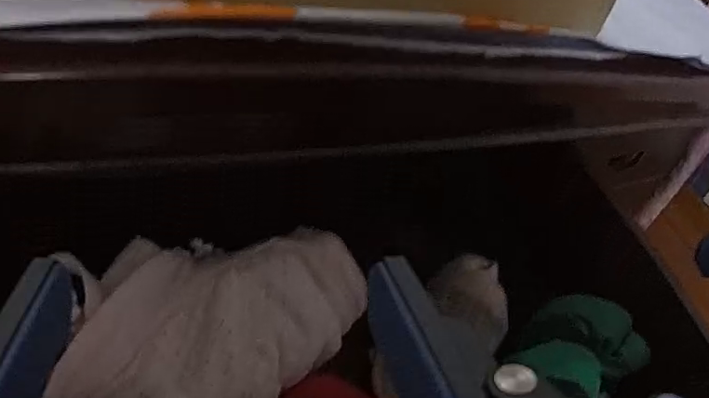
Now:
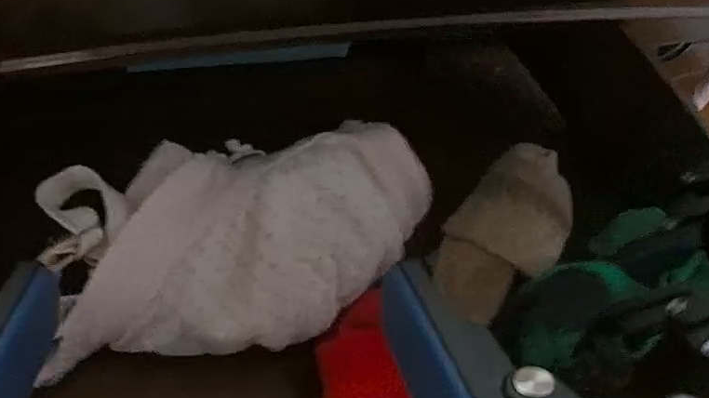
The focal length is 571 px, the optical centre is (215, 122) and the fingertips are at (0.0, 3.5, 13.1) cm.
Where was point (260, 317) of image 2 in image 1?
[210, 393]
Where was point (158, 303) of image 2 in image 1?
[124, 375]
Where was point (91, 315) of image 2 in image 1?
[66, 380]
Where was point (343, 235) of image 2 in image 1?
[286, 326]
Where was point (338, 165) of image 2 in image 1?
[285, 267]
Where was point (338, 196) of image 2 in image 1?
[284, 293]
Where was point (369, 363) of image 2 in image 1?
out of view
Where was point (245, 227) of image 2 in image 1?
[202, 315]
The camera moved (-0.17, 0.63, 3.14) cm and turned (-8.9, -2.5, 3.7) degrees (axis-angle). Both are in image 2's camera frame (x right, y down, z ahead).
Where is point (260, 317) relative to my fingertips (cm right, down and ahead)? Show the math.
In image 1: (210, 393)
Lens distortion: too large to triangulate
Depth: about 16.4 cm
Right of the camera: about 1.3 cm
Down from the camera: about 5.8 cm
Offset = (right, down, depth) - fingertips = (1.3, 5.8, 16.4) - (0.0, 3.5, 13.1) = (1.3, 2.3, 3.3) cm
Would closing now pinch that exact spot? no
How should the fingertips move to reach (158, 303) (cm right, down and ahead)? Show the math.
In image 1: (124, 375)
Lens distortion: too large to triangulate
Depth: about 16.0 cm
Right of the camera: about -1.7 cm
Down from the camera: about 5.3 cm
Offset = (right, down, depth) - fingertips = (-1.7, 5.3, 16.0) - (0.0, 3.5, 13.1) = (-1.7, 1.8, 2.9) cm
Would closing now pinch that exact spot? no
